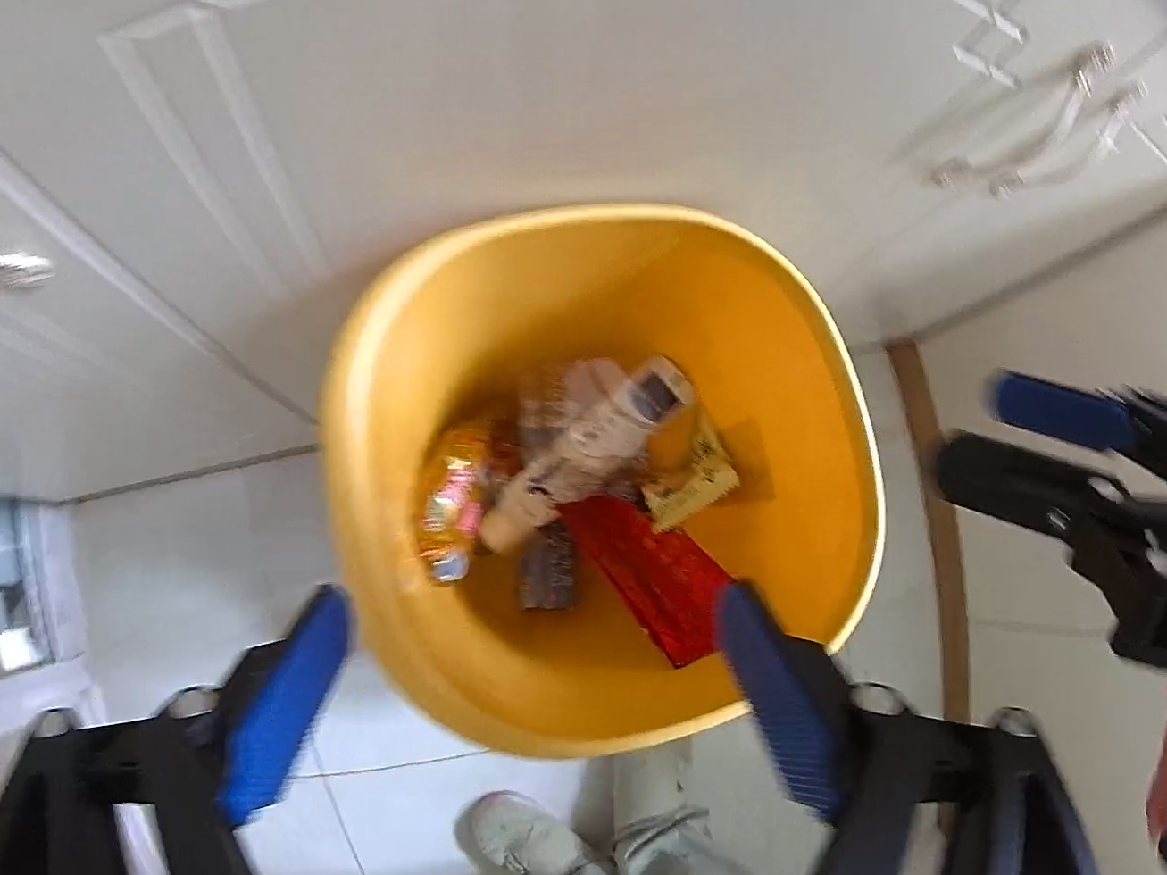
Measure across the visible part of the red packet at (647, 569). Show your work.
True size ≈ 5.1 cm
Edge pixels: (619, 593), (689, 535)
Size in the image = √((689 - 619)² + (593 - 535)²) = 91 px
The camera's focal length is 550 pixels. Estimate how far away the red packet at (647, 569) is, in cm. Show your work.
Distance from the camera = focal length · true size / size in the image = 550 · 5.1 / 91 = 30.8 cm
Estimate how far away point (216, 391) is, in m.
0.343
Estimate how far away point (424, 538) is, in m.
0.259
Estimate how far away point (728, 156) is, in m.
0.191
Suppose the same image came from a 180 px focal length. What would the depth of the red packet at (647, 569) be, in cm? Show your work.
Distance from the camera = focal length · true size / size in the image = 180 · 5.1 / 91 = 10.1 cm
